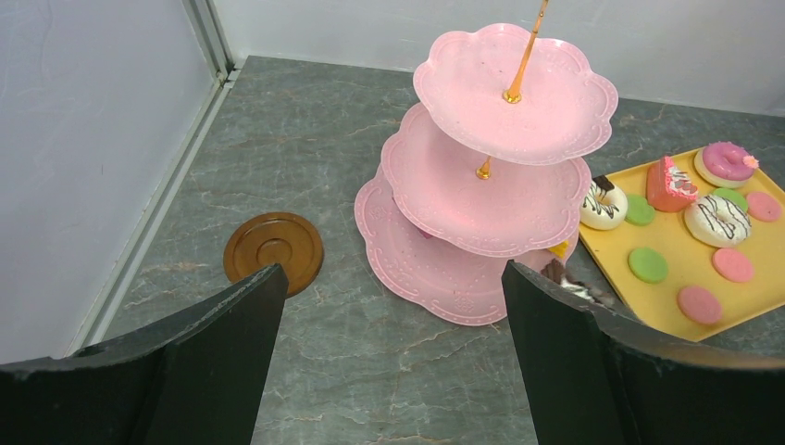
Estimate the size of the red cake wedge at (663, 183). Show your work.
Real span ~ 7.3 cm
Opposite edges: (649, 165), (683, 208)
Span in the image = sqrt((683 - 649)**2 + (208 - 165)**2) = 55 px
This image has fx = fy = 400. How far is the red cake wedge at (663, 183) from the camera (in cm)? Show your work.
Distance = focal length * real span / span in the image = 400 * 7.3 / 55 = 53.1 cm
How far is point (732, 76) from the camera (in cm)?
59.7
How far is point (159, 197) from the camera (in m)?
0.547
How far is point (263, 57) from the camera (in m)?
0.651
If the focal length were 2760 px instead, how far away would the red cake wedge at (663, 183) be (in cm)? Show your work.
Distance = focal length * real span / span in the image = 2760 * 7.3 / 55 = 366.3 cm
